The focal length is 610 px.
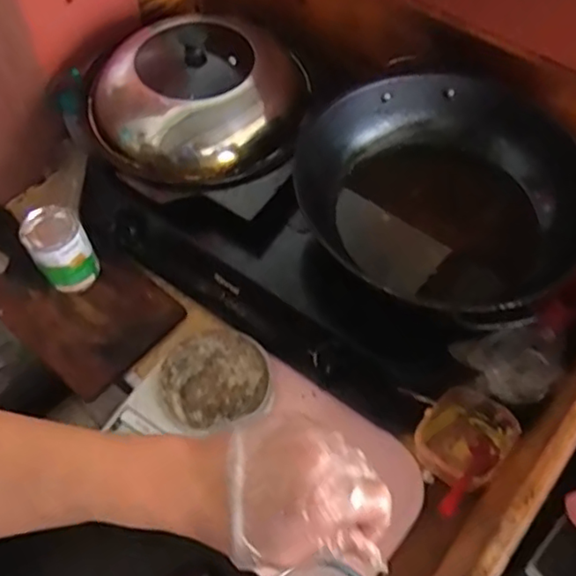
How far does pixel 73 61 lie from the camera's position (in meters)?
0.88

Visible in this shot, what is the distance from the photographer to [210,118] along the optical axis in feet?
2.65

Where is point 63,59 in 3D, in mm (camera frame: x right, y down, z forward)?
(-319, -325, 868)

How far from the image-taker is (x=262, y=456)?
36.4 centimetres

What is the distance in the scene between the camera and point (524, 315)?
57.9 centimetres

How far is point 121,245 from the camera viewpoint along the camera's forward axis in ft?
2.77

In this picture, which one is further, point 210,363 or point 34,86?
point 34,86

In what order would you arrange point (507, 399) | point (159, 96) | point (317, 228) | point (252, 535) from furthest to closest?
point (159, 96) → point (317, 228) → point (507, 399) → point (252, 535)

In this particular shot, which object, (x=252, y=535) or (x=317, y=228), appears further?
(x=317, y=228)

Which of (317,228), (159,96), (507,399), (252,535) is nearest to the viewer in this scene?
(252,535)

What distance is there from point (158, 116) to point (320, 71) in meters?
0.29

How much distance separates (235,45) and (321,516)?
62.7 centimetres

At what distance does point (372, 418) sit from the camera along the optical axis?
774 millimetres

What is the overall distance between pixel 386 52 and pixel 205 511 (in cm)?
71.2

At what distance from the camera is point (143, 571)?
1.29 meters

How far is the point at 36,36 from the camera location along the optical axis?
81.0 cm

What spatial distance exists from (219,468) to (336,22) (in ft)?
2.46

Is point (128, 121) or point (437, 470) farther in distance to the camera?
point (128, 121)

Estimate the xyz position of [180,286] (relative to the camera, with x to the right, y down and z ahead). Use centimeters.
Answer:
(-14.9, -0.2, 84.7)

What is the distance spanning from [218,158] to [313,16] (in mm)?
300

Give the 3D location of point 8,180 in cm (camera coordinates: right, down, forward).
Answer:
(-42.9, -16.4, 93.5)

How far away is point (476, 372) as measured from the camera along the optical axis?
27.83 inches

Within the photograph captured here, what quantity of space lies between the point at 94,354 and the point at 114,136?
297 mm
